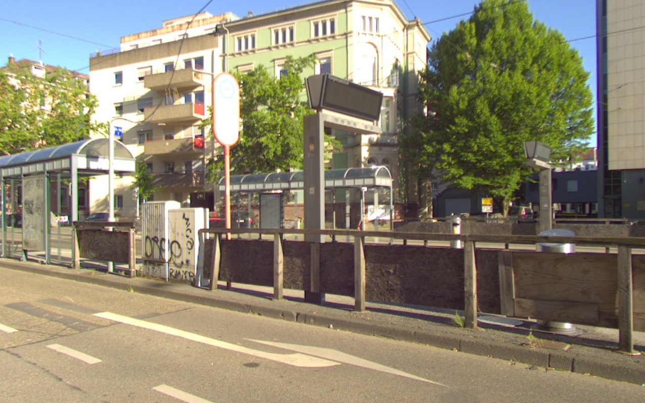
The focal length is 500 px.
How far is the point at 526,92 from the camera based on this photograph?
28.6m

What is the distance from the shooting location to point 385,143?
35323 millimetres

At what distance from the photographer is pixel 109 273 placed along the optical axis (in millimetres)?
10093

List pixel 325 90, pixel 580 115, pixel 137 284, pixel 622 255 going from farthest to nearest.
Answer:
pixel 580 115
pixel 137 284
pixel 325 90
pixel 622 255

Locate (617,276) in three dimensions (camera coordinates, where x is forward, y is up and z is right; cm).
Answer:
(494, -68, 273)

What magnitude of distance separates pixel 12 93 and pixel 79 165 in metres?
34.1

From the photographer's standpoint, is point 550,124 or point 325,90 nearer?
point 325,90

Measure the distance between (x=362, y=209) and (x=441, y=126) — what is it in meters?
14.9

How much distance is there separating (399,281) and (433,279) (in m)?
0.43

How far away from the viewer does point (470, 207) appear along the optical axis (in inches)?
2010

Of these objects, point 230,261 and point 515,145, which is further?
point 515,145

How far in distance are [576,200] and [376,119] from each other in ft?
218

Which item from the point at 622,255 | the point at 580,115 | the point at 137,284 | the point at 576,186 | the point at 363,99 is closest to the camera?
the point at 622,255

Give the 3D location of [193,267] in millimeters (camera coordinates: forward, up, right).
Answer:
(8616, -1127, -2250)

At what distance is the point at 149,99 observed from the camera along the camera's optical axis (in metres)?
43.2

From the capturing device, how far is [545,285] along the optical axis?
5286mm

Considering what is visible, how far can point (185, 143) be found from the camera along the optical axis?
39.8 m

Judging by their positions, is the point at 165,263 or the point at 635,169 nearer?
the point at 165,263

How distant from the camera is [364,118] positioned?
8.20 m

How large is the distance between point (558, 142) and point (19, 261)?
29.1m

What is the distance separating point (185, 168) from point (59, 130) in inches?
472

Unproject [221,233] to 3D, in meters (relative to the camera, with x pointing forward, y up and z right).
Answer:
(8.26, -0.52, -1.68)

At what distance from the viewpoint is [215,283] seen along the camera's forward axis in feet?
26.8
